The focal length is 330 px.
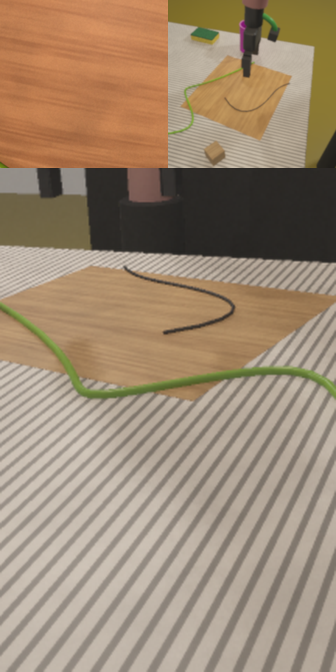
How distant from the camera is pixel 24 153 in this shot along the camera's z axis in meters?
0.21

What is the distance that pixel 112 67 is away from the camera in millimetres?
196

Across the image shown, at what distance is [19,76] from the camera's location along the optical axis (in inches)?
7.90

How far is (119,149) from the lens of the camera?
20.9cm
